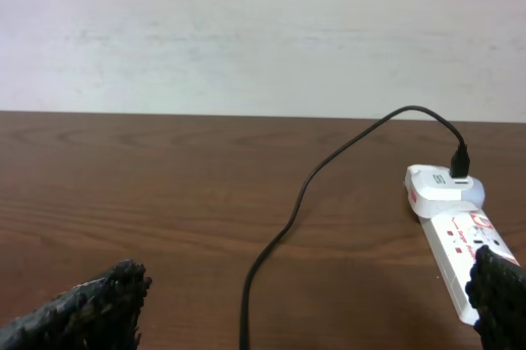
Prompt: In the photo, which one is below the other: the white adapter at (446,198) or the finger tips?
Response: The finger tips

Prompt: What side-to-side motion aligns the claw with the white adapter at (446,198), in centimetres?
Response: Right 14.6 centimetres

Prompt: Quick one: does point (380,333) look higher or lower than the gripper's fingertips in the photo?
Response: Lower

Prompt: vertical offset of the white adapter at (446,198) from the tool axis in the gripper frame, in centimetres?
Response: Down 9.3 centimetres

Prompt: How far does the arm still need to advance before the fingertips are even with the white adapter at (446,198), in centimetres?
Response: 21.1 centimetres

